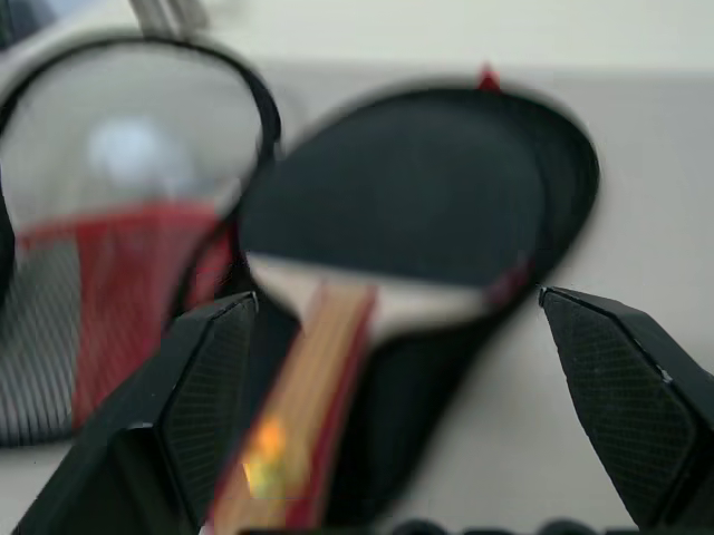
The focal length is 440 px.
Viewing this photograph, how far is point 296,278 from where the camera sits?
20.1 centimetres

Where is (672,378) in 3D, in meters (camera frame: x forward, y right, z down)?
(0.064, 0.047, 0.016)

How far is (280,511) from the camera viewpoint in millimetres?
126

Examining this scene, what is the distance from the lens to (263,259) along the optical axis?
21.2 centimetres

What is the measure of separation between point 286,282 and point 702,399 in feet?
0.53

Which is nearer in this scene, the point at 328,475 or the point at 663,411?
the point at 663,411

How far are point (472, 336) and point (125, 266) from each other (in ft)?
0.56

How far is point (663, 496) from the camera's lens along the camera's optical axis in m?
0.06

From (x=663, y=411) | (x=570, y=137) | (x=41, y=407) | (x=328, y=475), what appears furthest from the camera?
(x=570, y=137)

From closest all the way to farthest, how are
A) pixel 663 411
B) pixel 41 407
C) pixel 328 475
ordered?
1. pixel 663 411
2. pixel 328 475
3. pixel 41 407

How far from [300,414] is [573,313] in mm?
92

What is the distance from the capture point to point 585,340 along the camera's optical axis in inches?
3.38

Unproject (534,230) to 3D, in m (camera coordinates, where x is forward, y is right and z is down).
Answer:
(0.204, 0.086, -0.017)

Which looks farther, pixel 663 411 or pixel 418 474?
pixel 418 474

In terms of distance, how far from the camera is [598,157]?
237 millimetres

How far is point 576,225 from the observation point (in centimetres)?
20.8

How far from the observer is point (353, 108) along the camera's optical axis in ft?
0.96

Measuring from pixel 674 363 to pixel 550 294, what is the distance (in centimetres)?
3.6

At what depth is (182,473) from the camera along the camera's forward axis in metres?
0.06

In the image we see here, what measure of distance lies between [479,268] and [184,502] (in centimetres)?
15.5

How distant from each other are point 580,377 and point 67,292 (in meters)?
0.23

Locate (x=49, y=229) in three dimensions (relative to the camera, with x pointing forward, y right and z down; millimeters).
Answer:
(247, -171, -22)
